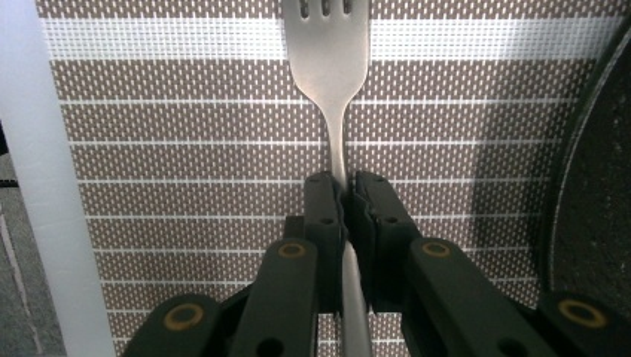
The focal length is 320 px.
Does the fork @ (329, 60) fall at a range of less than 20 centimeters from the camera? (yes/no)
Yes.
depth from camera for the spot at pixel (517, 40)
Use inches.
3.7 inches.
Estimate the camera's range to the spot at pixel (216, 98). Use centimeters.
Depth: 9.9 centimeters.
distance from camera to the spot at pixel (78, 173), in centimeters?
Its depth is about 10.7 centimeters.
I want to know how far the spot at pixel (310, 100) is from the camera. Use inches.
Depth: 3.9 inches.
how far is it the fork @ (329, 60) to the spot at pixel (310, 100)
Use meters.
Looks like 0.013 meters.
